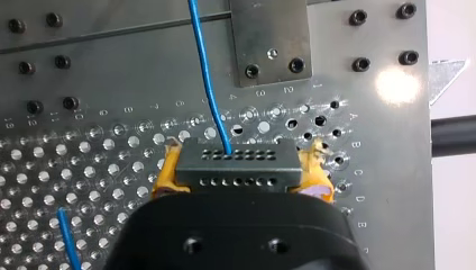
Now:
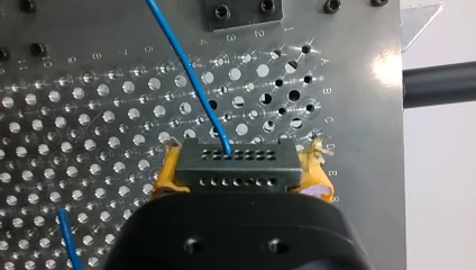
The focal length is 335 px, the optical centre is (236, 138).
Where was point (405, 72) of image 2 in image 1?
[433, 122]
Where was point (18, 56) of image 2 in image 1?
[50, 109]
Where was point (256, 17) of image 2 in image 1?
[286, 75]
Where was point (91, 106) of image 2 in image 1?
[121, 157]
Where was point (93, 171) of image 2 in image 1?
[121, 220]
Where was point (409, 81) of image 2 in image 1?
[436, 132]
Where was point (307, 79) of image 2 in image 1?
[335, 132]
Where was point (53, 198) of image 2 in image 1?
[80, 246]
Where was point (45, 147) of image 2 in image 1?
[74, 197]
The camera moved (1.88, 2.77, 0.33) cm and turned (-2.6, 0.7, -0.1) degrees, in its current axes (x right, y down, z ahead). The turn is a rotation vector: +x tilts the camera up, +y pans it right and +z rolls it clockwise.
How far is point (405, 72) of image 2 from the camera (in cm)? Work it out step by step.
In image 1: (433, 122)
Lens distortion: small
Without the rotation = (433, 122) rotated by (2.6, -0.7, 0.1) degrees = (428, 107)
Shift in y = 107 - 72 = 35 px
Pixels from centre = 107 - 138 = -31 px
Depth = (focal length * move down - pixels from centre * move ahead) / shift = (335 * 2.77 - (-31) * 0.33) / 35 = (927.95 - (-10.23)) / 35 = 938.18 / 35 = 26.8 cm
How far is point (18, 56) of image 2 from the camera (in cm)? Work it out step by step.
In image 1: (50, 109)
Lens distortion: small
Without the rotation = (50, 109) rotated by (2.6, -0.7, 0.1) degrees = (44, 93)
Shift in y = 93 - 56 = 37 px
Pixels from centre = 93 - 138 = -45 px
Depth = (focal length * move down - pixels from centre * move ahead) / shift = (335 * 2.77 - (-45) * 0.33) / 37 = (927.95 - (-14.85)) / 37 = 942.8 / 37 = 25.5 cm
